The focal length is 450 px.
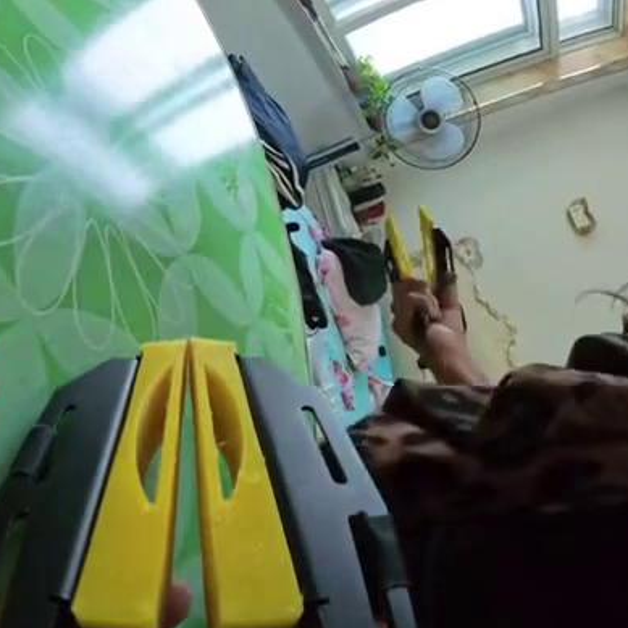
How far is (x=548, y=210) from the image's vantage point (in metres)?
3.565

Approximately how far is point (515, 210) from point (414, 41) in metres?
1.523

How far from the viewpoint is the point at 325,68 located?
2.906m

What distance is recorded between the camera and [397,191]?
388.6cm

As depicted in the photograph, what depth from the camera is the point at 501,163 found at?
3.691 metres

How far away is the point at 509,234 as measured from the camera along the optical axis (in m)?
3.619

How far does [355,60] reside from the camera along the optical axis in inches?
121.64

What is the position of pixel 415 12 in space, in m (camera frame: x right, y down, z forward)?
(0.887, -2.174, 2.983)

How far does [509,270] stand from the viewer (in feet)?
11.729

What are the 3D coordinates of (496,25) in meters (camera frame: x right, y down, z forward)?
(1.634, -2.288, 3.247)

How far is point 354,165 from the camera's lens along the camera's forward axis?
148.38 inches

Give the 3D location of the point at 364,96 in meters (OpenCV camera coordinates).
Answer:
(0.448, -1.607, 3.256)

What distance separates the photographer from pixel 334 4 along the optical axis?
9.344 ft
